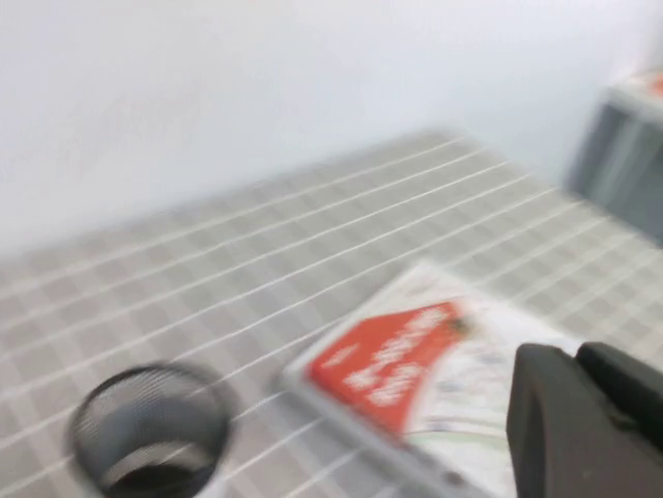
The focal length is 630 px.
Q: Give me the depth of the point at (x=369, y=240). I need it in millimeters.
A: 695 millimeters, roughly.
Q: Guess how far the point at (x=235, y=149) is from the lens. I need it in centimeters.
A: I'd say 71.6 centimeters.
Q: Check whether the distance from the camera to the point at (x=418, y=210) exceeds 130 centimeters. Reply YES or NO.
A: NO
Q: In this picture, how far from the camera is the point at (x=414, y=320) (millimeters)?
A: It's roughly 545 millimeters from the lens.
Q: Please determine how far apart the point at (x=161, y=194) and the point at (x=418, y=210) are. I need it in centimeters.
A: They're about 29.9 centimeters apart.
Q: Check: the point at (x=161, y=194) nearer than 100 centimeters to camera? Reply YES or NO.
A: YES
